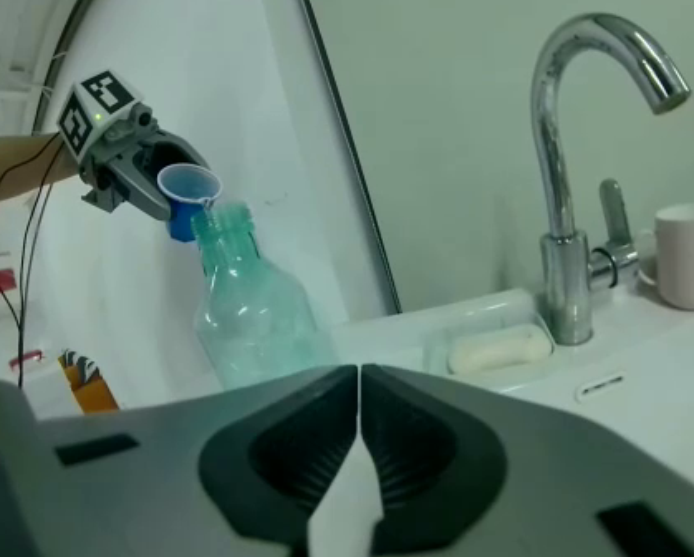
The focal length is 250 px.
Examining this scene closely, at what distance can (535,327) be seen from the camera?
205 mm

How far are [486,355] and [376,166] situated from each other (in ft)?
1.123

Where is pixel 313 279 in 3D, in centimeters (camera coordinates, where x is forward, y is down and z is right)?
(35.3, 0.2, -4.7)

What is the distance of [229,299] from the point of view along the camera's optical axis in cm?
23.4

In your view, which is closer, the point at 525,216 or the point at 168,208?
the point at 168,208

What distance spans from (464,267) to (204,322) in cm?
38.6

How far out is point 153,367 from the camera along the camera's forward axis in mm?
701

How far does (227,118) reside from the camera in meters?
0.336

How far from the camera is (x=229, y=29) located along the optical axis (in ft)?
0.943

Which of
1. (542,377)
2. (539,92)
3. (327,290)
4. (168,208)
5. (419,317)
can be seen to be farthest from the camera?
(327,290)

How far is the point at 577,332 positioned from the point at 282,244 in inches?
14.72

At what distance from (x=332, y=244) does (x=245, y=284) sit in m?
0.142

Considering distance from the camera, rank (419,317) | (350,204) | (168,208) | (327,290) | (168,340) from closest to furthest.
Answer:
(168,208) < (419,317) < (327,290) < (350,204) < (168,340)

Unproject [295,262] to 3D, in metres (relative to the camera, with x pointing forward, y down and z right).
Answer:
(0.357, -0.022, -0.074)

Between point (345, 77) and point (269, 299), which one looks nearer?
point (269, 299)

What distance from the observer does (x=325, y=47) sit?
14.57 inches

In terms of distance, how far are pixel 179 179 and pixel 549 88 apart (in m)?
0.376

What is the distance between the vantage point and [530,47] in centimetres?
25.2

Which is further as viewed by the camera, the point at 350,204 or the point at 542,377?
the point at 350,204

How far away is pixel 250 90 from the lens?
1.004ft

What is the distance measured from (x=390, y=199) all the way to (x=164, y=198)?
1.104 feet

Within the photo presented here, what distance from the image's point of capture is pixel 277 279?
0.257 m

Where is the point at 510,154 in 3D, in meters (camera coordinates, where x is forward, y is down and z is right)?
(0.326, -0.192, 0.266)
